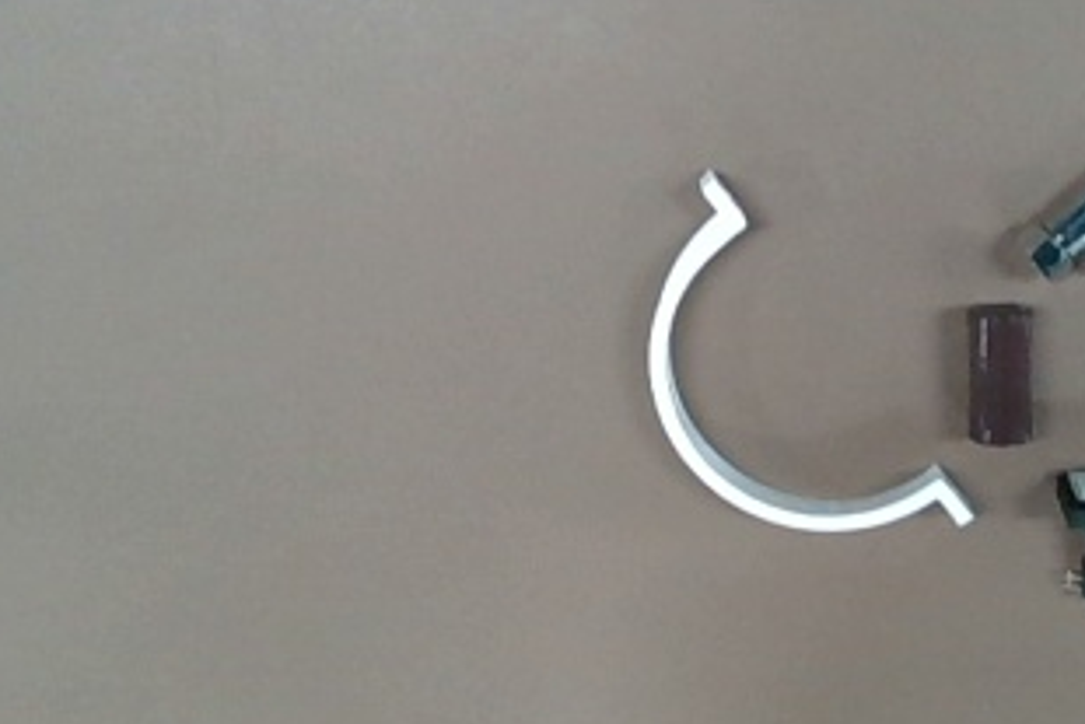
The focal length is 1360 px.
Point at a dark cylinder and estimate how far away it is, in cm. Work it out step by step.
Position in the image: (999, 334)
Edge pixels: (999, 306), (999, 445)
Size in pixels = 445 - 306 = 139 px
Real size ≈ 6.4 cm
Depth = focal length · real size / size in pixels = 1360 · 6.4 / 139 = 62.6 cm
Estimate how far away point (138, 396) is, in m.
0.670
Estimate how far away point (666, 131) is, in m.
0.619
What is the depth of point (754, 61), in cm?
60.9
